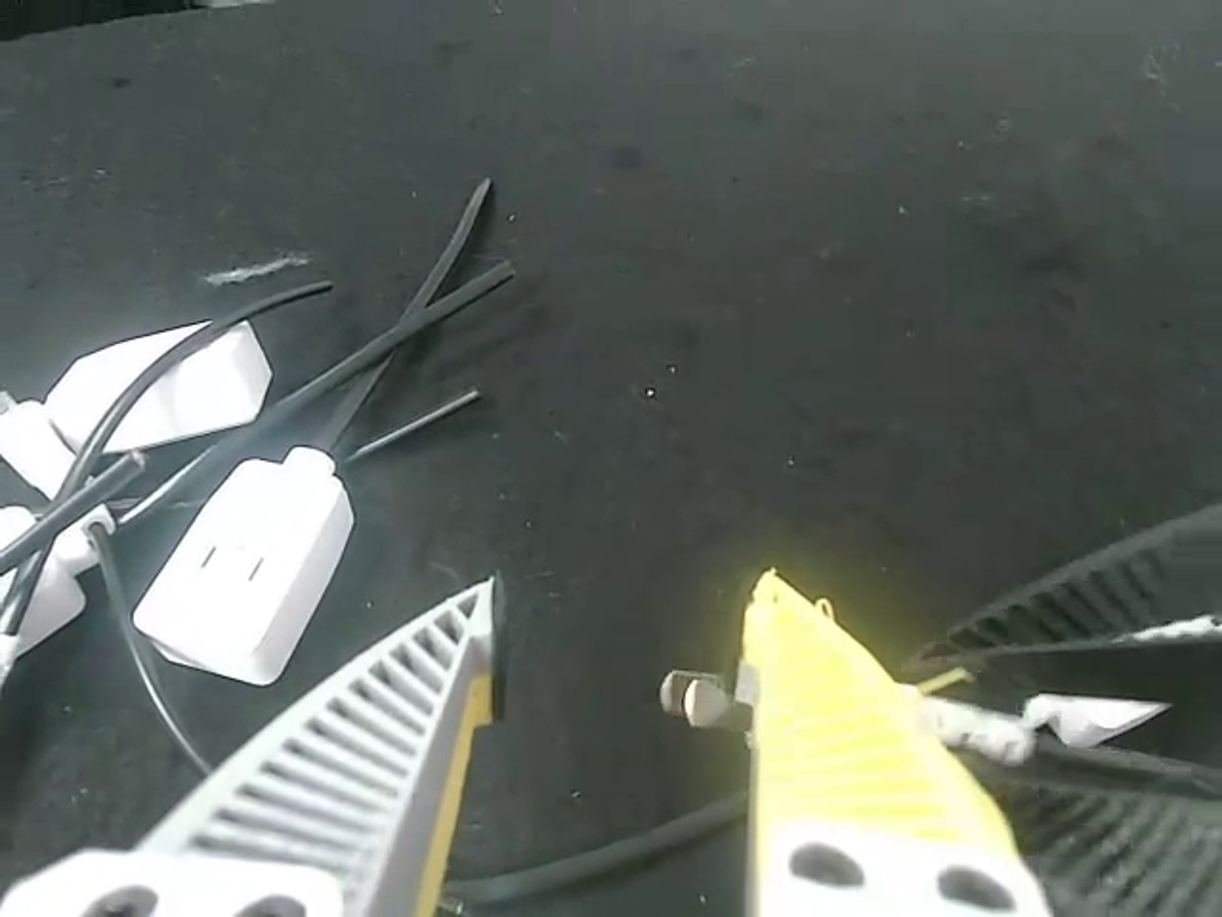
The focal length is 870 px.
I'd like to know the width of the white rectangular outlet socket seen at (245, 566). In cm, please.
3.4 centimetres or so.
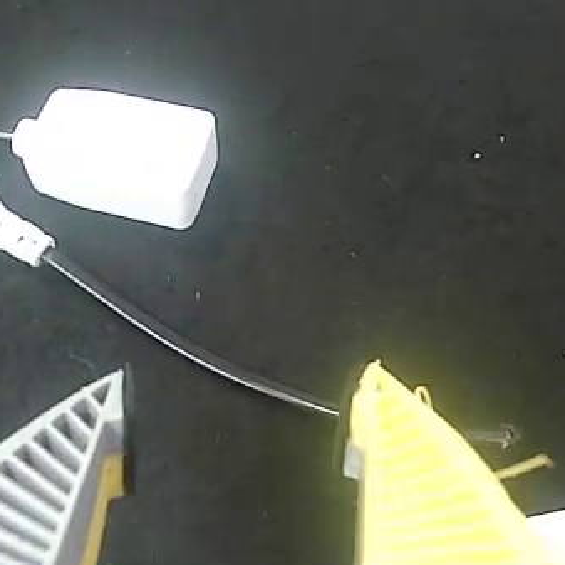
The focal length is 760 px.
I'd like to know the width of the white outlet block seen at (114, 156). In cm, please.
3.3 centimetres or so.
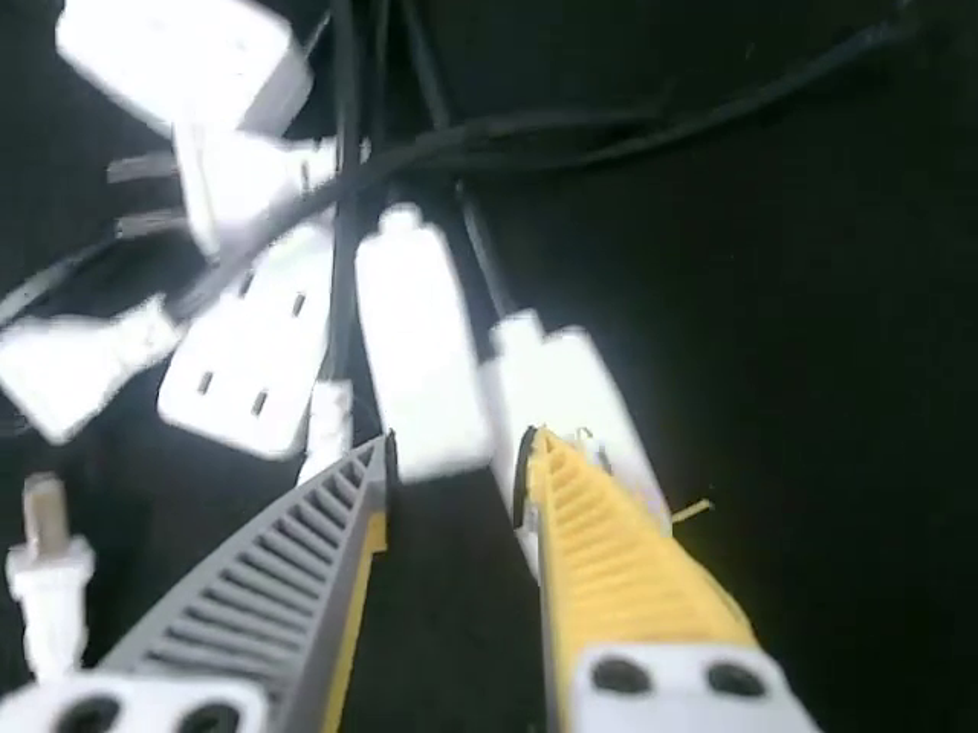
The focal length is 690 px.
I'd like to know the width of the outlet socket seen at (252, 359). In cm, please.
3.0 centimetres or so.
